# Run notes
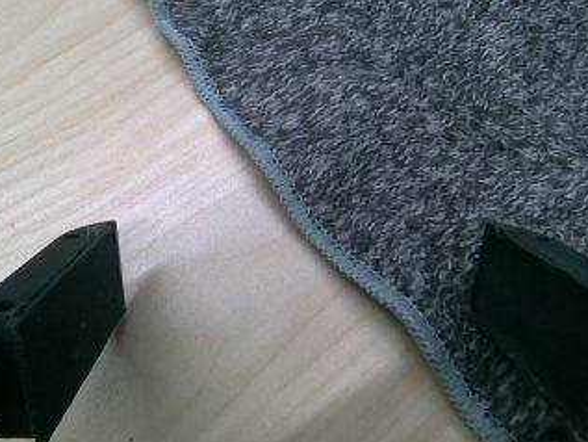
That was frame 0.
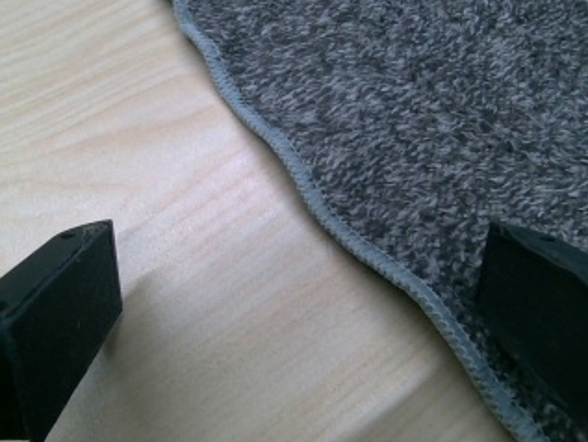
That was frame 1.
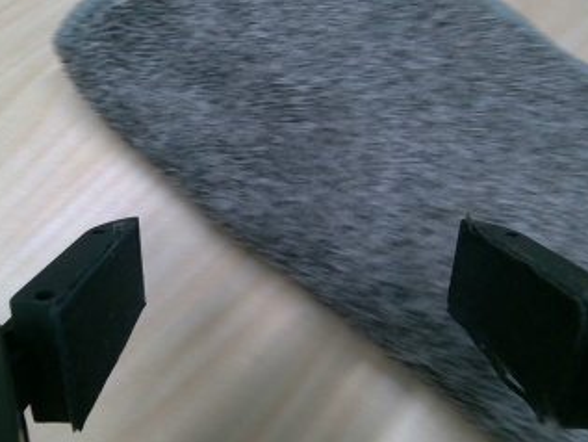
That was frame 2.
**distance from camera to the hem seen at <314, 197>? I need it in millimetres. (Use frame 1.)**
104 mm

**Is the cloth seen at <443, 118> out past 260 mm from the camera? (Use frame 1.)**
no

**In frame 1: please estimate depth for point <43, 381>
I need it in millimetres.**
61 mm

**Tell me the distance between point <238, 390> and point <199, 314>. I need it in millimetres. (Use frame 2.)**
26 mm

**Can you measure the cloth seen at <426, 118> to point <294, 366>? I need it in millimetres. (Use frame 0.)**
75 mm

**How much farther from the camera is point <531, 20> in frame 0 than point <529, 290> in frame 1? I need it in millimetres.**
54 mm

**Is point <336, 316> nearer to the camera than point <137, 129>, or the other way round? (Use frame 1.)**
point <336, 316>

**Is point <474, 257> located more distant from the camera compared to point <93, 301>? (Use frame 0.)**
yes

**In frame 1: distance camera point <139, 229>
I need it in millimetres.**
110 mm

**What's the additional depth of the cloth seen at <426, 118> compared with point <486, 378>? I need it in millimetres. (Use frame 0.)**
26 mm

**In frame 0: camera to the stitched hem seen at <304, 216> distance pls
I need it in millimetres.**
111 mm

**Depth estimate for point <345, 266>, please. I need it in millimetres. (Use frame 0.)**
106 mm

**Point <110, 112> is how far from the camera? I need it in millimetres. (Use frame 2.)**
133 mm

